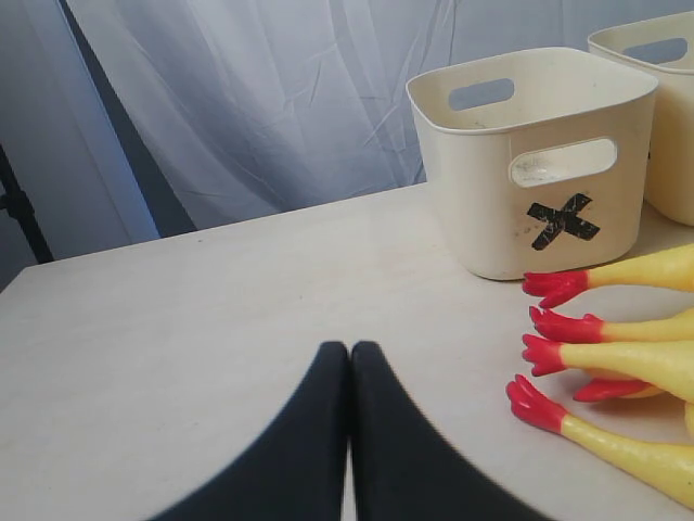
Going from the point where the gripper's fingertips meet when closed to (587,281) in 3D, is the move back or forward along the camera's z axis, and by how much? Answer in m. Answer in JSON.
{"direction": "forward", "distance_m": 0.208}

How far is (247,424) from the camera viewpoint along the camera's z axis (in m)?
0.386

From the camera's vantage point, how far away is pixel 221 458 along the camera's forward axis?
14.31 inches

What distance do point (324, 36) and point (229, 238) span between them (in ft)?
1.036

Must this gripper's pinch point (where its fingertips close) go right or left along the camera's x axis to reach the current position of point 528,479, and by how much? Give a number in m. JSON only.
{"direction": "right", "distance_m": 0.102}

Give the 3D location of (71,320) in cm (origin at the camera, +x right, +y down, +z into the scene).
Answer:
(-29.0, 8.9, 56.8)

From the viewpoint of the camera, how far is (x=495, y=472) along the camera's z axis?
314mm

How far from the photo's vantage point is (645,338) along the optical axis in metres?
0.293

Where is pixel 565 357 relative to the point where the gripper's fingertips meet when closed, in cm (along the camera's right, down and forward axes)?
(12.3, 3.7, 18.6)

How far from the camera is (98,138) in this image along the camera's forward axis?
0.968 meters

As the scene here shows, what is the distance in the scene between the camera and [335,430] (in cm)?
8.1

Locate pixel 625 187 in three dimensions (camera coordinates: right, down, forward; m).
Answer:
(0.220, -0.039, 0.425)

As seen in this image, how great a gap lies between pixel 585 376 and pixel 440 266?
183mm

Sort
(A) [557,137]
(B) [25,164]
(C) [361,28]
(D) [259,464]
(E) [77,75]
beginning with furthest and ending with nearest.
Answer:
(B) [25,164]
(E) [77,75]
(C) [361,28]
(A) [557,137]
(D) [259,464]

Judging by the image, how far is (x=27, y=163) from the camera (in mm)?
1011

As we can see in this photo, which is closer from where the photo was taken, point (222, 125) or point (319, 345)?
point (319, 345)

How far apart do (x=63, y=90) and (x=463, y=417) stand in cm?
88.4

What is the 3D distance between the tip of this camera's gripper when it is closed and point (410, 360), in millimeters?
300

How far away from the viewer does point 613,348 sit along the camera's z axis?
28.8 centimetres

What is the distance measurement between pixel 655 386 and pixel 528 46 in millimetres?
582

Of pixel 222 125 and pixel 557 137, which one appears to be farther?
pixel 222 125

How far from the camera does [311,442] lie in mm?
77

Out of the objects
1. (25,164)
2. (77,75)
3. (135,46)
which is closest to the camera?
(135,46)

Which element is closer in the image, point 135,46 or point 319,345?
point 319,345

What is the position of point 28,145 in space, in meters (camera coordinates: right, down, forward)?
(-0.584, -0.166, 0.994)

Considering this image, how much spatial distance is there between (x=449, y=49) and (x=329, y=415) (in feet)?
2.436

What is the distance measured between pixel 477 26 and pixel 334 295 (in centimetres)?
45.6
